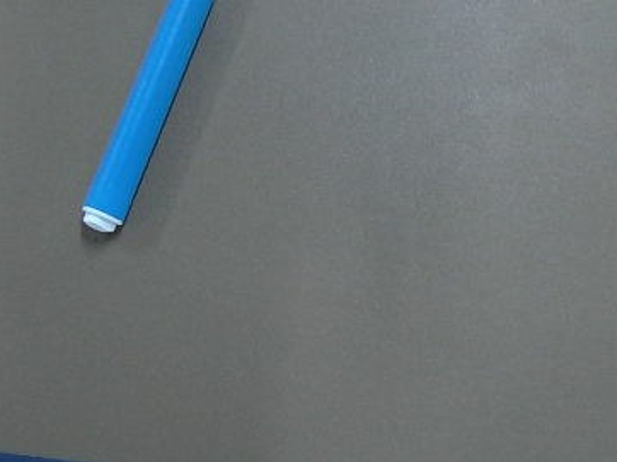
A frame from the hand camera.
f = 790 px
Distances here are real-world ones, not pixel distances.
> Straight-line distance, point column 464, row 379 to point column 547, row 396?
3.2 cm
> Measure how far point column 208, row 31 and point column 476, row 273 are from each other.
13.9 cm
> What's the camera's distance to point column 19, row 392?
29.0 cm
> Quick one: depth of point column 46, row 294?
29.5 cm
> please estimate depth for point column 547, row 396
29.3 cm
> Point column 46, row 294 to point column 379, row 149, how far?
13.8 cm
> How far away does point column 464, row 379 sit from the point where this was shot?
29.3 cm
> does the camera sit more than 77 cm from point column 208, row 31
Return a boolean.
False
